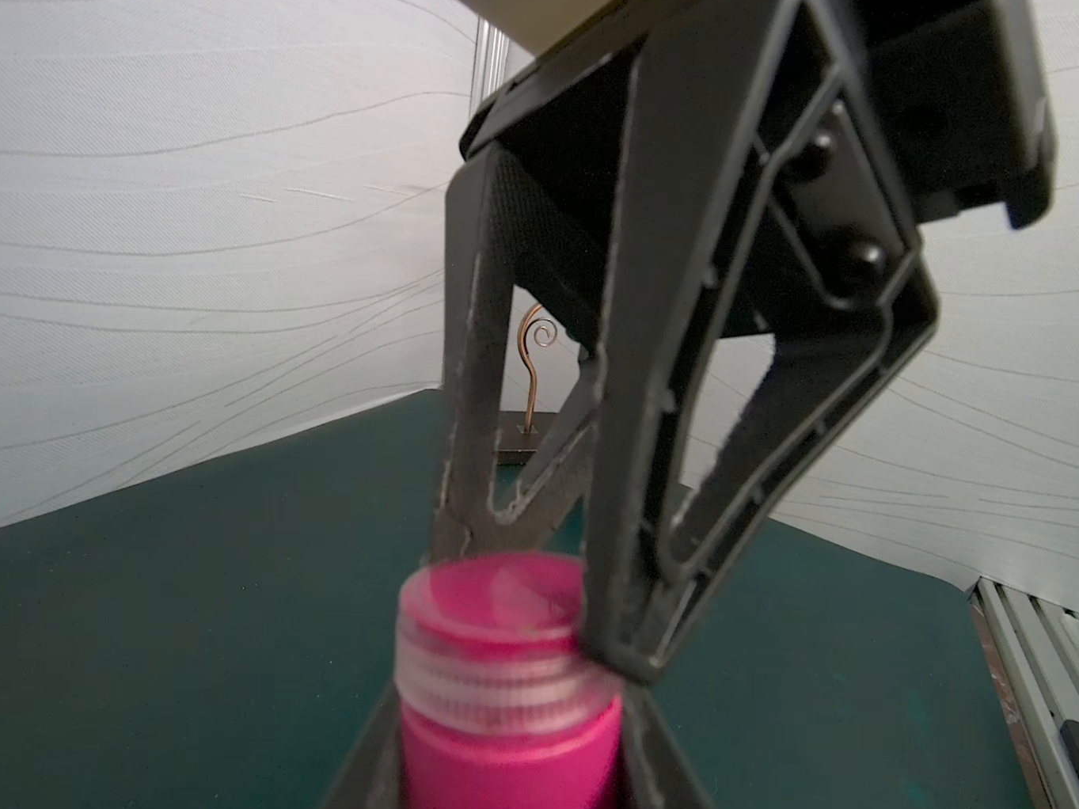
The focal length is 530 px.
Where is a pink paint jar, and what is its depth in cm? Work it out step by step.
Location: (508, 787)
Edges: (400, 719), (621, 719)
Span in the image = 621 - 400 = 221 px
Actual span ≈ 3.2 cm
Distance from the camera = focal length × actual span / span in the image = 530 × 3.2 / 221 = 7.7 cm
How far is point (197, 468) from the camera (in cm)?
54.0
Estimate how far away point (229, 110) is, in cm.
49.0
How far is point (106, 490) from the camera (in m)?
0.485
